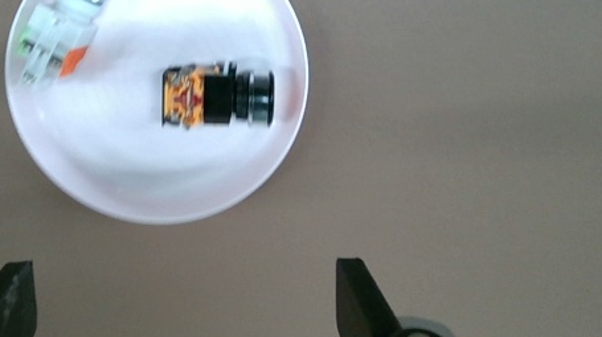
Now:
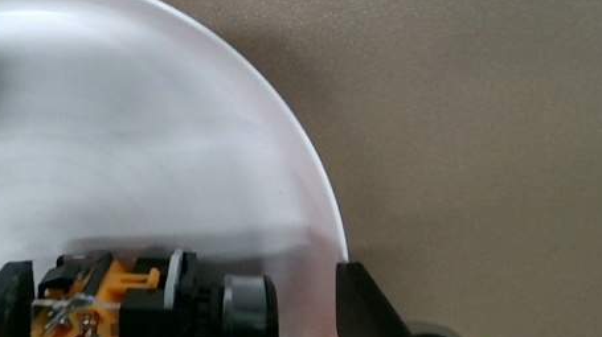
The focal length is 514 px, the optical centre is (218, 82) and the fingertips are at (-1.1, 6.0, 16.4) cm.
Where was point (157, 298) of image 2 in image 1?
[220, 73]
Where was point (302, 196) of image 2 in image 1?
[287, 36]
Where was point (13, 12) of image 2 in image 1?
out of view
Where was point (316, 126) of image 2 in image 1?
[295, 3]
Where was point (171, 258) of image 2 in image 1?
[224, 63]
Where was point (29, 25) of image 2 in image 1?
out of view
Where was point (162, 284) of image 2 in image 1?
[221, 70]
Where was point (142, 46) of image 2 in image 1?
out of view
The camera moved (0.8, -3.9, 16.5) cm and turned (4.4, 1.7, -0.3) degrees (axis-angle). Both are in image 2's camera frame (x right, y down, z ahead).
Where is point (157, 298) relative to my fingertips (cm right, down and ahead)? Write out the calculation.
In image 1: (220, 73)
Lens distortion: small
Corrected for the turn = (220, 73) rotated by (-4.4, -1.7, 0.3) degrees = (205, 112)
Parallax in y = 112 - 298 = -186 px
Pixels from centre = 112 - 82 = 30 px
Depth = (focal length · move down - pixels from centre · move ahead) / parallax = (514 · (-3.9) - 30 · 16.5) / (-186) = (-2004.6 - 495) / (-186) = -2499.6 / (-186) = 13.4 cm
Right of the camera = (x - centre x) · depth / focal length = (157 - 218) · 13.4 / 514 = -1.6 cm
Down from the camera = (y - centre y) · depth / focal length = (298 - 82) · 13.4 / 514 = 5.6 cm
Offset = (right, down, depth) - fingertips = (-1.6, 5.6, 13.4) - (-1.1, 6.0, 16.4) = (-0.5, -0.4, -3.0) cm
Would closing now pinch that exact spot? maybe
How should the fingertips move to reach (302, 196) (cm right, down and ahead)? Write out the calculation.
In image 1: (287, 36)
Lens distortion: small
Corrected for the turn = (287, 36) rotated by (-4.4, -1.7, 0.3) degrees = (271, 76)
Parallax in y = 76 - 196 = -120 px
Pixels from centre = 76 - 82 = -6 px
Depth = (focal length · move down - pixels from centre · move ahead) / parallax = (514 · (-3.9) - (-6) · 16.5) / (-120) = (-2004.6 - (-99)) / (-120) = -1905.6 / (-120) = 15.9 cm
Right of the camera = (x - centre x) · depth / focal length = (302 - 218) · 15.9 / 514 = 2.6 cm
Down from the camera = (y - centre y) · depth / focal length = (196 - 82) · 15.9 / 514 = 3.5 cm
Offset = (right, down, depth) - fingertips = (2.6, 3.5, 15.9) - (-1.1, 6.0, 16.4) = (3.7, -2.5, -0.5) cm
Would closing now pinch that exact spot? no
